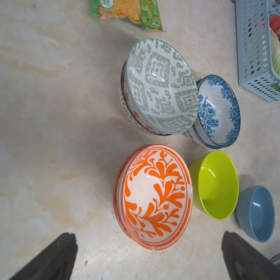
If the end effector wanted to touch the white latticed bowl @ (128, 106), how should it shift along each of its own axes? Answer: 17 millimeters to the left, 41 millimeters up and 130 millimeters forward.
